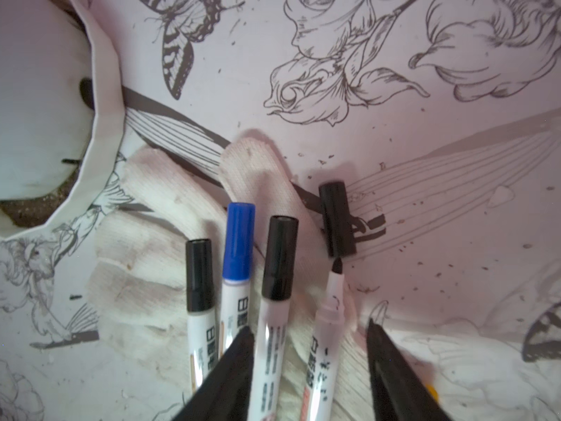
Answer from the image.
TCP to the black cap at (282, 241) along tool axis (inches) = 1.0
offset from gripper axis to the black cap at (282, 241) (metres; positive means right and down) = -0.013, -0.028
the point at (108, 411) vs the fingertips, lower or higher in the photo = lower
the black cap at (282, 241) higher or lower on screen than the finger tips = higher
